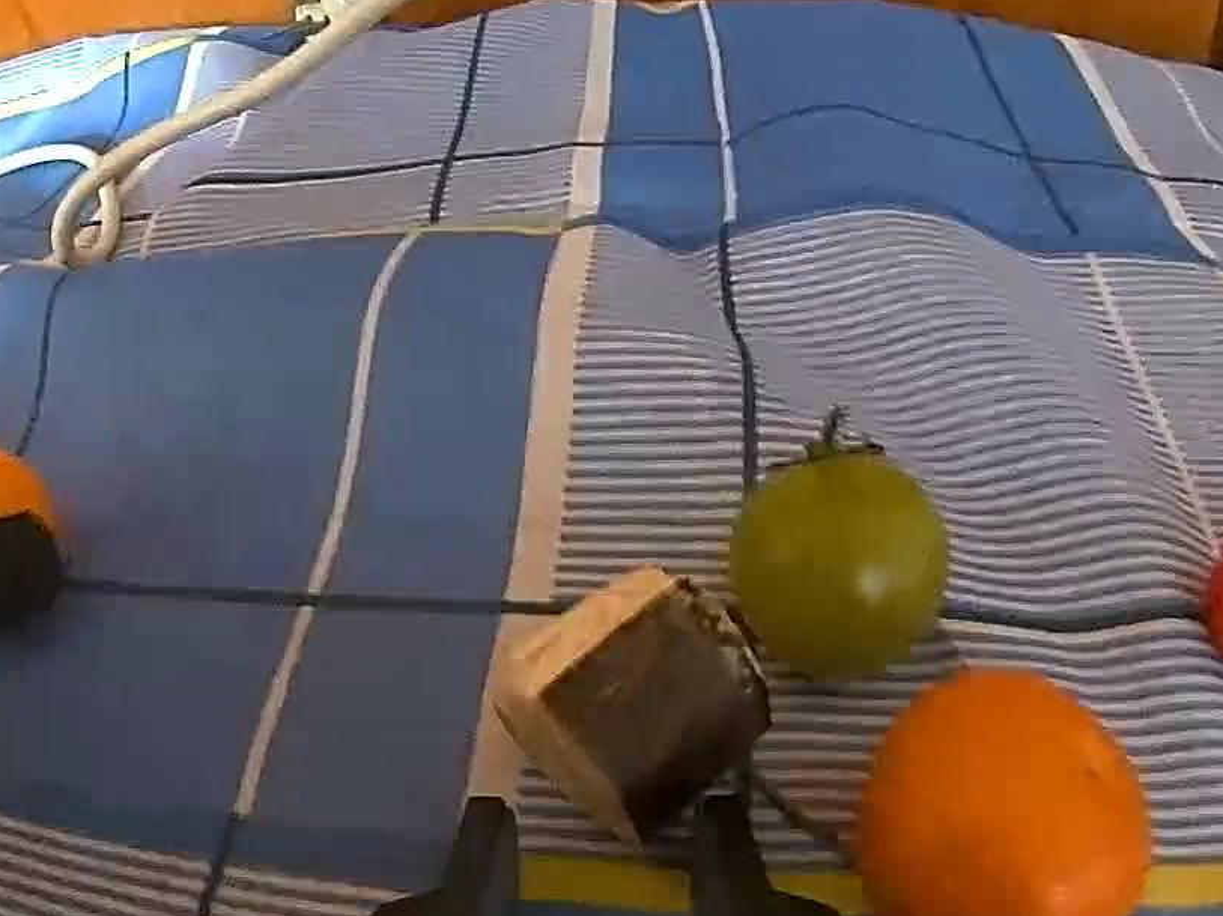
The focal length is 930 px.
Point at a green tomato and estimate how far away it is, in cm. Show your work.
Location: (834, 549)
Endpoints: (759, 484), (917, 641)
Span in pixels = √((917 - 759)² + (641 - 484)²) = 223 px
True span ≈ 3.3 cm
Distance = focal length · true span / span in pixels = 930 · 3.3 / 223 = 13.8 cm
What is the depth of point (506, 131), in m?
0.251
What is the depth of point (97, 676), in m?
0.152
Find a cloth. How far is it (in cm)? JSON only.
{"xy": [458, 331], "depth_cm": 18.7}
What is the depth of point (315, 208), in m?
0.238
